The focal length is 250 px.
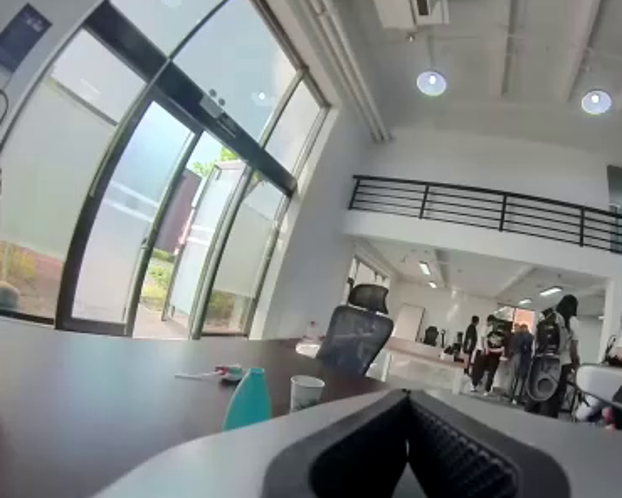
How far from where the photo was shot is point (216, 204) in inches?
135.60

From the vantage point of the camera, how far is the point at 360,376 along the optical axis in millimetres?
977

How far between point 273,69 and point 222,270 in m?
2.834

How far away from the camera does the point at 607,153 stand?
2536mm

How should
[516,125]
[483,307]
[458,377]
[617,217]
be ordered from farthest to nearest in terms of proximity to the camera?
[483,307] > [516,125] > [617,217] > [458,377]

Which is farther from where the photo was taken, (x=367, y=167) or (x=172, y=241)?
(x=367, y=167)

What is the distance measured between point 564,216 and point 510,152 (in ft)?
5.342

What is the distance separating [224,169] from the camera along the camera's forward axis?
11.577 ft

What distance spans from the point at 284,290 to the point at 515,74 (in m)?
5.496

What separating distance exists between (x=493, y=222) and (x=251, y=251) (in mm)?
3951

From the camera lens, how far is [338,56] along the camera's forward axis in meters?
3.618

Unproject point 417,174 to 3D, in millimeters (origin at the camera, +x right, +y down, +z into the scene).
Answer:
(1987, -1498, 4529)

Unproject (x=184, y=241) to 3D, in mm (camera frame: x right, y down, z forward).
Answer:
(-1600, -101, 3283)

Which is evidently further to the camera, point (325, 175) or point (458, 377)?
point (325, 175)

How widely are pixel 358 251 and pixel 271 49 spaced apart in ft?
14.114

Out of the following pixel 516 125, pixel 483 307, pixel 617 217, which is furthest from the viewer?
pixel 483 307

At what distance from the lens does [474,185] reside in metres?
3.867

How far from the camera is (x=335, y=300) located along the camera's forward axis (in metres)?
5.332

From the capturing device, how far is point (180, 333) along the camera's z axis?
10.382 feet

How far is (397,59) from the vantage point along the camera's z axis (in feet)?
13.669

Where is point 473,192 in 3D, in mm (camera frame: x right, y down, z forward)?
(2829, -1079, 3869)

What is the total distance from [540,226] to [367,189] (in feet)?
11.004
